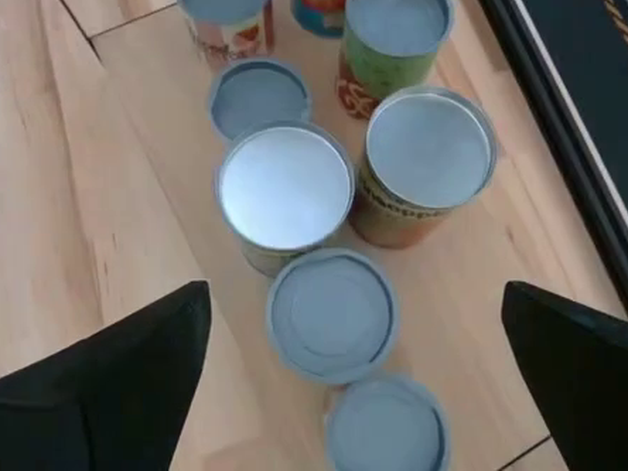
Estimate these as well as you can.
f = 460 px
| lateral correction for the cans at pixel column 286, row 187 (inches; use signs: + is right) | -1.1 |
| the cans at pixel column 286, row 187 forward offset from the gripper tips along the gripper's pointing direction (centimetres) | 12.0 |
